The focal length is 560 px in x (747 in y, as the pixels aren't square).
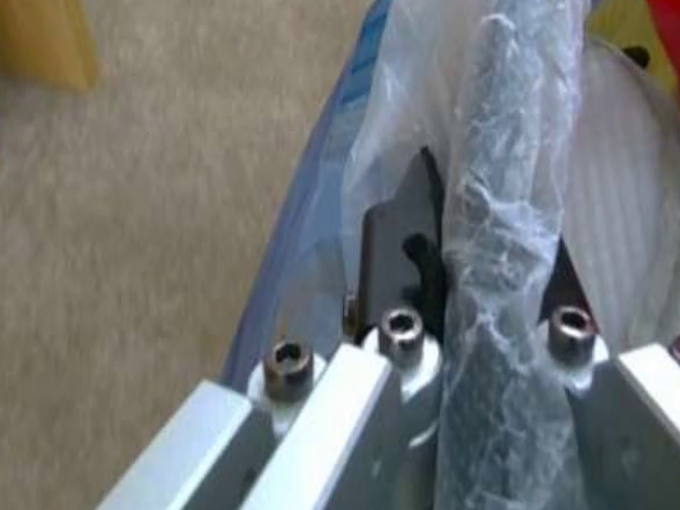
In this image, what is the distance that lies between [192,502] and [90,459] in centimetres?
42.3

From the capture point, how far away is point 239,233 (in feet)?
1.780

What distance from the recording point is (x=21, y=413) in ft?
1.507

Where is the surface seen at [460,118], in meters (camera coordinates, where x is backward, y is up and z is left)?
(-0.100, 0.019, -0.022)

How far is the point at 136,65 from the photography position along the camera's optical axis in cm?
62.1

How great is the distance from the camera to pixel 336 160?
0.139 m

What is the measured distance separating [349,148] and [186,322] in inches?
15.55

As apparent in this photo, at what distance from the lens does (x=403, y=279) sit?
103mm

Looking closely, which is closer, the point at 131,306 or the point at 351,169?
the point at 351,169

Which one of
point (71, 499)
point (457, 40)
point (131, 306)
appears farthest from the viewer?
point (131, 306)

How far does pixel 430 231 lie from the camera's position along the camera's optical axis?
10.7 centimetres

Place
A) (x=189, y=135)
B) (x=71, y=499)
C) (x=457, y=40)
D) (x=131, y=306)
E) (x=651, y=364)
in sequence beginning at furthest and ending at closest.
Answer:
(x=189, y=135), (x=131, y=306), (x=71, y=499), (x=457, y=40), (x=651, y=364)

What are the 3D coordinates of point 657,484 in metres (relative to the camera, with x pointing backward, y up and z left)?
(-0.074, -0.023, -0.043)

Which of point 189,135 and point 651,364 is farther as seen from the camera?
point 189,135

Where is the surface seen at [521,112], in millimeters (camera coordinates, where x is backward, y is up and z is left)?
(-95, 19, -32)

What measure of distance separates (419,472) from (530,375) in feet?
0.071

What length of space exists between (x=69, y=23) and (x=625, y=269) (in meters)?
0.552

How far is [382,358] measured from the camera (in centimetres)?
8.7

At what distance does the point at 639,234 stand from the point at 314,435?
9.3 centimetres

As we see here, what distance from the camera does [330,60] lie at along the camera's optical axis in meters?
0.642

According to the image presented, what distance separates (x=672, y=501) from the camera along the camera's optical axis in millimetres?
72

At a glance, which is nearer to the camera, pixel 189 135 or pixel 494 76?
pixel 494 76

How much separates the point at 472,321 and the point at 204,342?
1.401 feet
